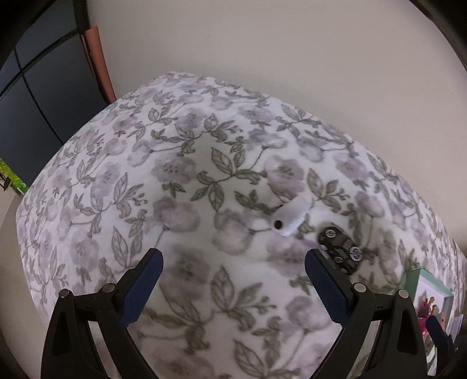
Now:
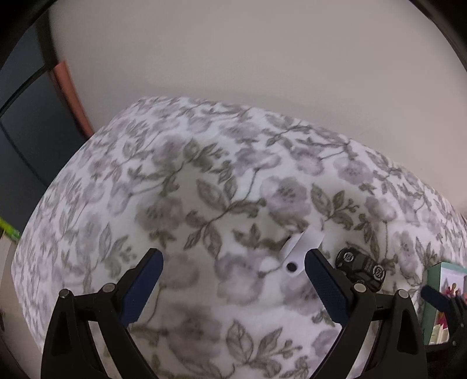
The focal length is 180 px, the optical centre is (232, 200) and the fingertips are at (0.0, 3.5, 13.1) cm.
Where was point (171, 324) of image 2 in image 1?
[166, 263]
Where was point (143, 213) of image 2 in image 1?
[160, 167]
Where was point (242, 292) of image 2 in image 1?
[233, 243]
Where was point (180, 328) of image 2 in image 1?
[173, 267]
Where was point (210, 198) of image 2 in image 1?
[221, 163]
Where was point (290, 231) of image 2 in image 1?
[283, 201]
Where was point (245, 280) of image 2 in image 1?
[238, 234]
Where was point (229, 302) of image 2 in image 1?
[220, 249]
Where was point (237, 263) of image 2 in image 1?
[233, 218]
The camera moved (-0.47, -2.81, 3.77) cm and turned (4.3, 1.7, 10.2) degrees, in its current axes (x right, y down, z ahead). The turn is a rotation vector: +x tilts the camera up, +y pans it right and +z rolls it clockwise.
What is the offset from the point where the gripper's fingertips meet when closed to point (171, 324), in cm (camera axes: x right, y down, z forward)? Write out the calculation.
Same point in image 1: (166, 263)
Lens distortion: too large to triangulate
Depth by eye ~ 14.7 cm
Right of the camera ~ -6.4 cm
Down from the camera ~ 13.1 cm
From the fingertips = (right, down, depth) - fingertips = (-6.4, 13.1, 14.7) - (0.0, 3.5, 13.1) = (-6.4, 9.6, 1.6) cm
Between the fingers? no
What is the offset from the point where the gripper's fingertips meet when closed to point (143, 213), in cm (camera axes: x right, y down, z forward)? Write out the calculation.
Same point in image 1: (160, 167)
Lens distortion: too large to triangulate
Depth by eye ~ 22.1 cm
Right of the camera ~ -12.0 cm
Down from the camera ~ 1.8 cm
From the fingertips = (right, down, depth) - fingertips = (-12.0, 1.8, 22.1) - (0.0, 3.5, 13.1) = (-12.0, -1.7, 9.0) cm
Between the fingers? no
